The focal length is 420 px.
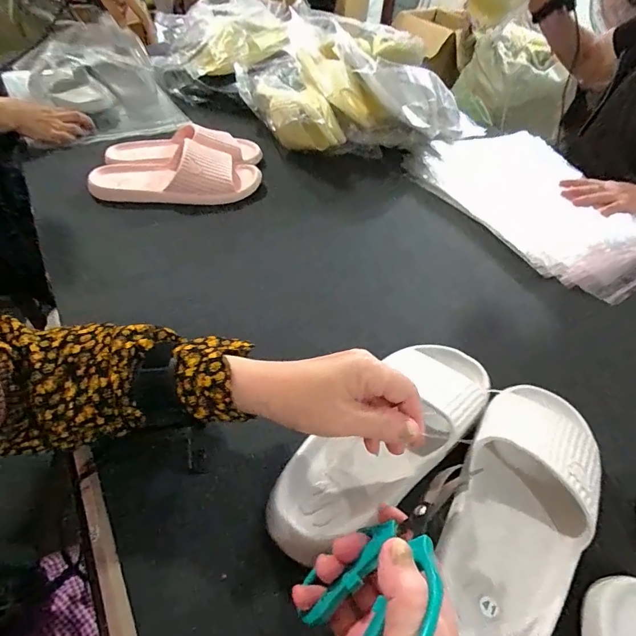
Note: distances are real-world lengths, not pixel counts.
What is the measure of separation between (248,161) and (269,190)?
0.096 metres

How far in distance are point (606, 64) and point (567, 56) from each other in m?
0.099

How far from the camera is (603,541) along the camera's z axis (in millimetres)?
389

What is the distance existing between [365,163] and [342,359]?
2.023ft

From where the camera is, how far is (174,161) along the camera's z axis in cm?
71.7

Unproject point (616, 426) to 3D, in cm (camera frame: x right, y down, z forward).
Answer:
(40.6, 14.7, 57.3)

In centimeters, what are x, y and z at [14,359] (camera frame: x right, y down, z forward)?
(-22.3, 3.0, 31.0)

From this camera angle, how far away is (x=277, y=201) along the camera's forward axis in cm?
70.4

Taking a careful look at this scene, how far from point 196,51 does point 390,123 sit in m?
0.465

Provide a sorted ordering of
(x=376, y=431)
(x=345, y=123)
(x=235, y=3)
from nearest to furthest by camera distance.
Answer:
(x=376, y=431) < (x=345, y=123) < (x=235, y=3)

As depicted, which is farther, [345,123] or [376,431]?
[345,123]

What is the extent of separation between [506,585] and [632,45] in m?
1.126

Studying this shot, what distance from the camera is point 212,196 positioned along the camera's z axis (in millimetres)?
680

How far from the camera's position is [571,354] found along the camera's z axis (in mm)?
627

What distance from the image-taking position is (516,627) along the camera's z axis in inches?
11.75

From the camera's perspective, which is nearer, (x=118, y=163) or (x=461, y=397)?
(x=461, y=397)

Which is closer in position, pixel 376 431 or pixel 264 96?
pixel 376 431

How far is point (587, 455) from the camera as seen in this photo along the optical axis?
1.197ft

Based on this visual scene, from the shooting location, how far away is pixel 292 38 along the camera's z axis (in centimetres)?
96.5

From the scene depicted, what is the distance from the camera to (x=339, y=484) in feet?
1.186

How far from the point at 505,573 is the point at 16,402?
0.387m

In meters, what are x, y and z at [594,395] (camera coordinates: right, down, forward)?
(0.391, 0.109, 0.597)

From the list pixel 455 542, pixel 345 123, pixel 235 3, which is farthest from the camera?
pixel 235 3
